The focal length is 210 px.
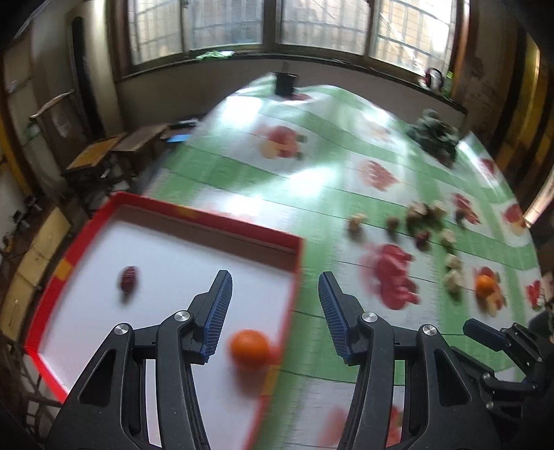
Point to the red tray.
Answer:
(53,289)

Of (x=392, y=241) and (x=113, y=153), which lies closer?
(x=392, y=241)

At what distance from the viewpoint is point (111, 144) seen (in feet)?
3.352

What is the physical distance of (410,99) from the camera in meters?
0.957

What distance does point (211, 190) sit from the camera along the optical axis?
29.3cm

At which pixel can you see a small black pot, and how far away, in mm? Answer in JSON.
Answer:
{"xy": [285, 82], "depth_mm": 432}

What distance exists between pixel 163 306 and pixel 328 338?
0.158 metres

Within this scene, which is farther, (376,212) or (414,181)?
(414,181)

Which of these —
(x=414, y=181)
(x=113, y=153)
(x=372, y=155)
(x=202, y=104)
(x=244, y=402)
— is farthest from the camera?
(x=202, y=104)

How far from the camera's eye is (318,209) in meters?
0.282

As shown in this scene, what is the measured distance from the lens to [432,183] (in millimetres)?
345

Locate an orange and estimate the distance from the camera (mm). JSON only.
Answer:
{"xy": [249, 348], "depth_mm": 134}

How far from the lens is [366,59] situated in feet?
3.100

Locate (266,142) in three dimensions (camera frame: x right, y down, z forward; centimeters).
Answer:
(-1.4, -14.6, 35.1)

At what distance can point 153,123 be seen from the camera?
55.84 inches

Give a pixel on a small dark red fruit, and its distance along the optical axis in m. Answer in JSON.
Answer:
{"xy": [128, 279], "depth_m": 0.173}

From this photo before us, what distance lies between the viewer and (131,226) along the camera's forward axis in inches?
9.23

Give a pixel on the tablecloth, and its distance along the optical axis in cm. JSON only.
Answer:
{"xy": [311, 339], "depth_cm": 17.2}

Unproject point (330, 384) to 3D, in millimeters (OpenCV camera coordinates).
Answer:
(49, 137, 144)

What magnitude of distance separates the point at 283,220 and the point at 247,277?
92 millimetres

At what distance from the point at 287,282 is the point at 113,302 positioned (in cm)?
18.8

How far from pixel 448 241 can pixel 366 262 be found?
14.9 centimetres

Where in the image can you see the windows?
(221, 24)
